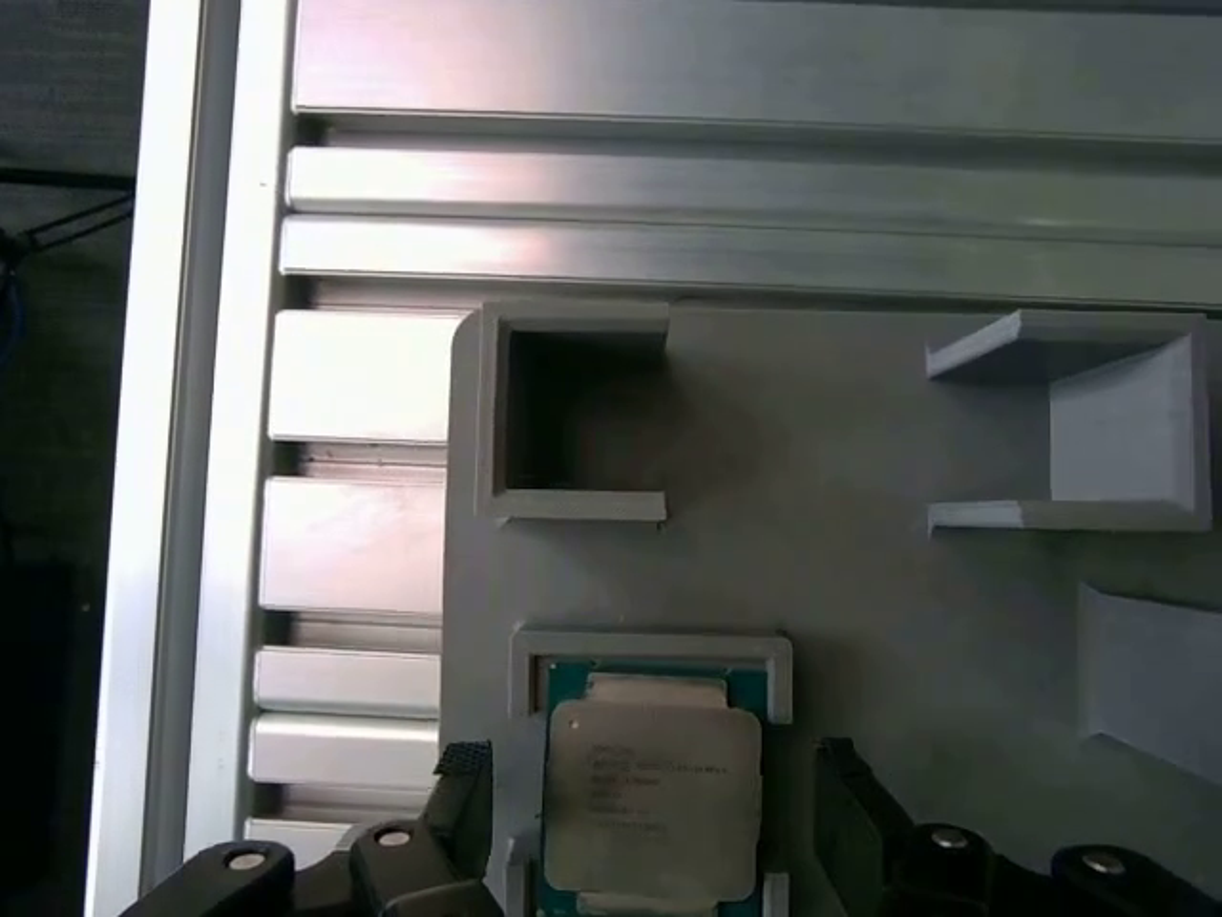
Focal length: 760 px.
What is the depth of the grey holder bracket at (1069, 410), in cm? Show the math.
Physical size ≈ 3.8 cm
Opposite edges: (1069, 312), (1069, 530)
Apparent size = 530 − 312 = 218 px
Distance from the camera = focal length × physical size ÷ apparent size = 760 × 3.8 ÷ 218 = 13.2 cm
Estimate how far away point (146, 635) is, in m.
0.177
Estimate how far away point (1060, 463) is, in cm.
16.5
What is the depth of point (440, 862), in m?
0.097
